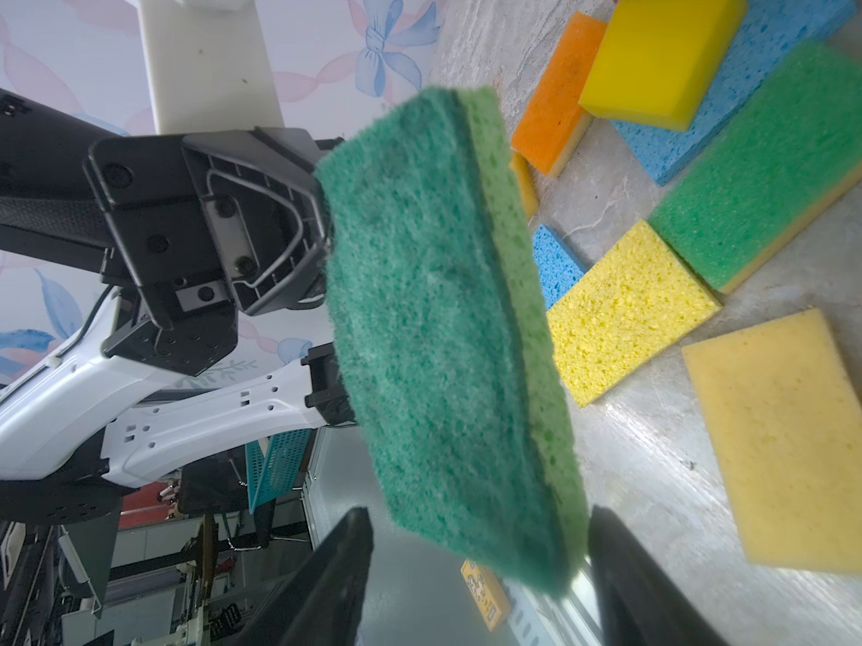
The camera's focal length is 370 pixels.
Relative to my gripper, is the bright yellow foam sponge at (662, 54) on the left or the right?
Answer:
right
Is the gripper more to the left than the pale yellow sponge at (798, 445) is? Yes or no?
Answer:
yes
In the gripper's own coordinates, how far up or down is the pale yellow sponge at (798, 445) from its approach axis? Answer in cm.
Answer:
down by 5.1
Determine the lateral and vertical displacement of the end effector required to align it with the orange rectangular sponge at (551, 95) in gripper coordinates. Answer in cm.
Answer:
right by 7.2, up by 10.9
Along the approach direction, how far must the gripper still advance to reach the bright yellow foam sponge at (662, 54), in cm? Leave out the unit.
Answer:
22.3
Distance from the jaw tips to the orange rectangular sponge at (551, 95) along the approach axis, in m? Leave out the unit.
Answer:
0.327
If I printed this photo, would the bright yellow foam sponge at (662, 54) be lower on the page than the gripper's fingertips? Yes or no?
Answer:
no
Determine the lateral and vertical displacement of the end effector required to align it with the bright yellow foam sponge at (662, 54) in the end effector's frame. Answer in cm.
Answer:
right by 12.3, up by 12.5
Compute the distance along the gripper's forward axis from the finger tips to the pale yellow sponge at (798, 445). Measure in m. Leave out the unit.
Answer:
0.077
